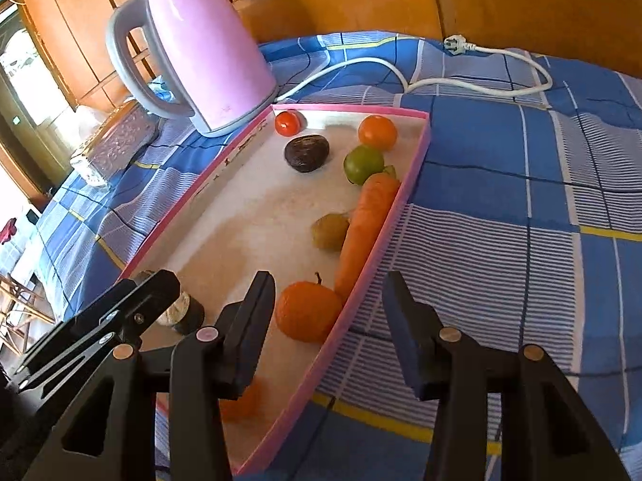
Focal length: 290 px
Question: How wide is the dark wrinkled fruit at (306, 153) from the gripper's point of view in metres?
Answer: 0.042

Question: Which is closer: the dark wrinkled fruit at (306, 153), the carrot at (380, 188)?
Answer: carrot

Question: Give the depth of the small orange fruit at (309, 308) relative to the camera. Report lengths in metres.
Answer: 0.149

